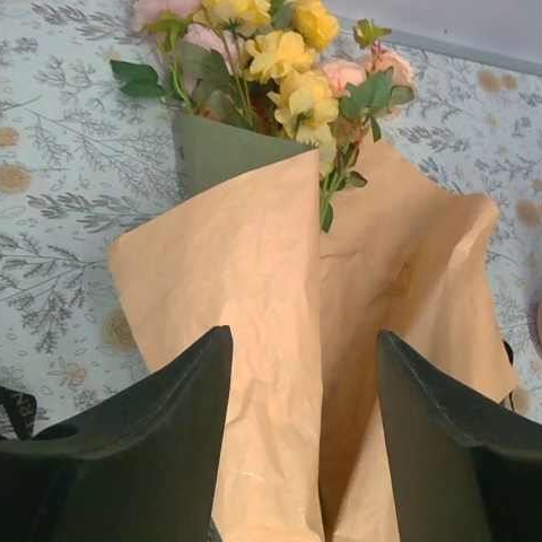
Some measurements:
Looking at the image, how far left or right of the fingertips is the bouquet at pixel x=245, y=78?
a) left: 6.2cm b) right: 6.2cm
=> a) left: 6.2cm
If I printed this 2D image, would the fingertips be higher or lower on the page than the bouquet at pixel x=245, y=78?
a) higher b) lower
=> b) lower
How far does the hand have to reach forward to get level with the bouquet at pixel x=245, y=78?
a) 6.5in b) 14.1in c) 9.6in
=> b) 14.1in
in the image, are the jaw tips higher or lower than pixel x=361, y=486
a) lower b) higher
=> b) higher
